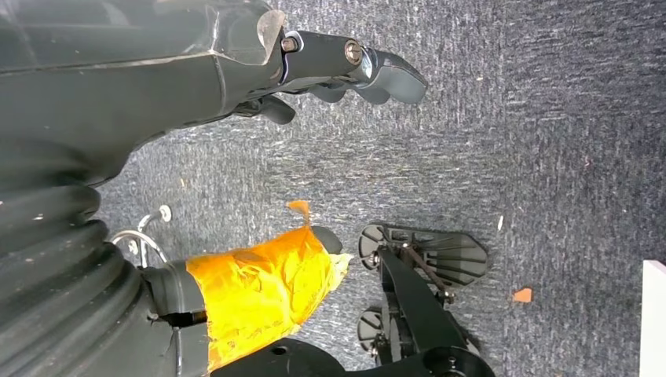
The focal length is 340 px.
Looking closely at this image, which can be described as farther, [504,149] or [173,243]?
[173,243]

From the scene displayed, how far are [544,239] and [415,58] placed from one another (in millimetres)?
389

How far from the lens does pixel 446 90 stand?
0.603 metres

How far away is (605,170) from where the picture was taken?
0.518 metres

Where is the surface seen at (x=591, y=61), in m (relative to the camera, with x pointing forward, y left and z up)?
(0.509, -0.391, 0.198)

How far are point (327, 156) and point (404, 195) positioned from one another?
185mm

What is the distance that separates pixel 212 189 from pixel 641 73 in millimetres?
883

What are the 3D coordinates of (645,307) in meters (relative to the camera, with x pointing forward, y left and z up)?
(0.516, -0.478, -0.178)

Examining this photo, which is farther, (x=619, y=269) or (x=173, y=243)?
(x=173, y=243)

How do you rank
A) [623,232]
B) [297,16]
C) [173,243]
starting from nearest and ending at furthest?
1. [623,232]
2. [297,16]
3. [173,243]

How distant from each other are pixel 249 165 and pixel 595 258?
28.01 inches

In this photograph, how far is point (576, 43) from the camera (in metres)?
0.514

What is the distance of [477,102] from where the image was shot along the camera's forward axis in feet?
1.912

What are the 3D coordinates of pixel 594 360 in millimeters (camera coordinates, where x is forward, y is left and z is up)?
(559, -433, -282)

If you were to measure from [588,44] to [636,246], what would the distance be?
12.51 inches

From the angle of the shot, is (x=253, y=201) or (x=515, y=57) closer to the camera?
(x=515, y=57)

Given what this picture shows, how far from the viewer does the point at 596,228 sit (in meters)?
0.533

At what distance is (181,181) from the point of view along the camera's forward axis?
36.96 inches

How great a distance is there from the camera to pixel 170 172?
0.954 meters

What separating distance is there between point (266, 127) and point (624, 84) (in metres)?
0.658

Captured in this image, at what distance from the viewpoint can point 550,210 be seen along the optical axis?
557mm

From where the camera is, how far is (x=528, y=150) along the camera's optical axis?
1.835 ft

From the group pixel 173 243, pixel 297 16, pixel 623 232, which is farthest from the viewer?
pixel 173 243
